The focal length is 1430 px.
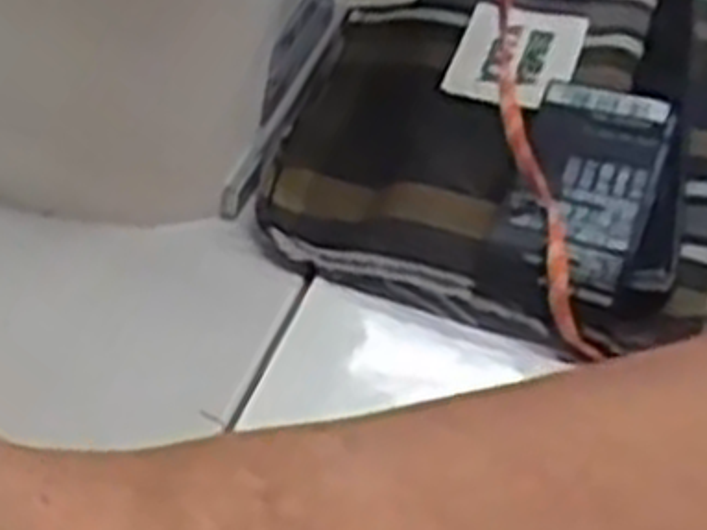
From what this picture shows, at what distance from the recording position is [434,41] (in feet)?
1.472

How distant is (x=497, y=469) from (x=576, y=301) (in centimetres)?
11.4

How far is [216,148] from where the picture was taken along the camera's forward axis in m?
0.379

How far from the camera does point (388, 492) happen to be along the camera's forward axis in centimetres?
25.5

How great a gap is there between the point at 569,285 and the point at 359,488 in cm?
13.6

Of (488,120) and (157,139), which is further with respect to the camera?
(488,120)

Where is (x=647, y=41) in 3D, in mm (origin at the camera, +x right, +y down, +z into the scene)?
(89, -69, 458)

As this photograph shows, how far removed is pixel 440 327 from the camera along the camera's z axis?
379 millimetres

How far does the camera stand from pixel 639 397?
0.289 m

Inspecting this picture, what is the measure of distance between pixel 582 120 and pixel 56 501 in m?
0.236

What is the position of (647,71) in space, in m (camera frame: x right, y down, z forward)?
(0.086, -0.057, 0.440)

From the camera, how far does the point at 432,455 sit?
267 millimetres

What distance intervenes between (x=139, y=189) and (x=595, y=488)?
0.535 feet

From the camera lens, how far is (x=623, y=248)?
382 millimetres

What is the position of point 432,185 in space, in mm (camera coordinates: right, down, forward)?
(21, -22, 398)

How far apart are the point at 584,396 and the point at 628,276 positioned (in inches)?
3.92

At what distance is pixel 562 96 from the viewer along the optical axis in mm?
428

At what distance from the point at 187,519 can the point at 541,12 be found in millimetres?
264

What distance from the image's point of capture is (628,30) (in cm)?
46.0
